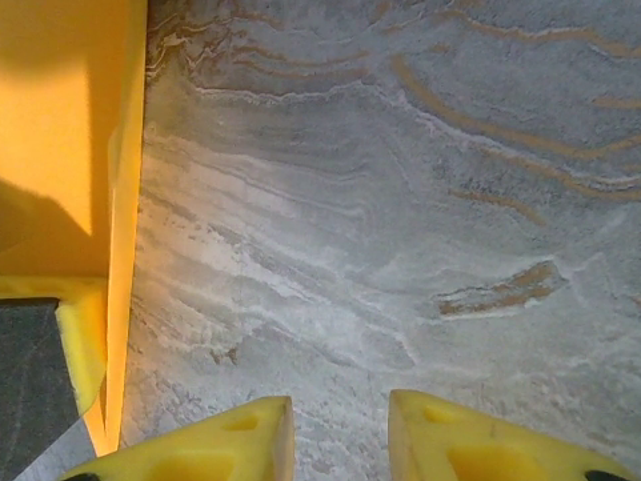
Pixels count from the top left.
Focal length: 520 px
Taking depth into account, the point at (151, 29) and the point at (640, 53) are 0.134 metres apart.
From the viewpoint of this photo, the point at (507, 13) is 0.087 metres away.
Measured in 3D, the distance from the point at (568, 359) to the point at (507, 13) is 0.060 metres.
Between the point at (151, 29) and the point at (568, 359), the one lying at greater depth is the point at (151, 29).
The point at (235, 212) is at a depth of 0.138 metres.
